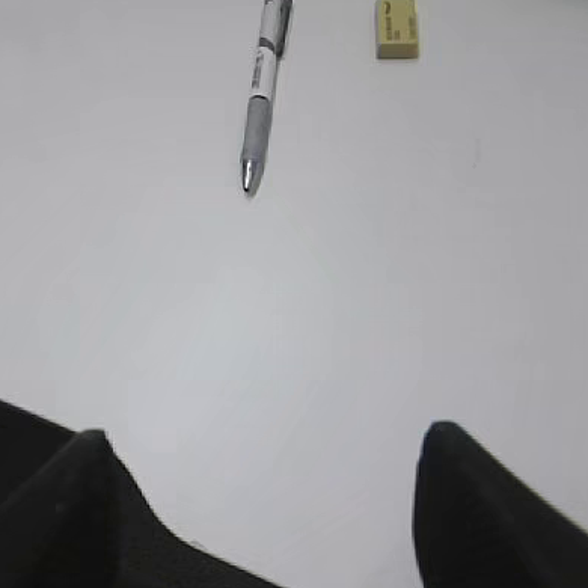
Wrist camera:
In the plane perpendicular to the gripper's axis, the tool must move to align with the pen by 1.1 centimeters right and 6.0 centimeters up.
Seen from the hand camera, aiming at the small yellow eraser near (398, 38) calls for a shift up.
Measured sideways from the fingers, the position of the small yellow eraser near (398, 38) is 7.6 centimeters right.
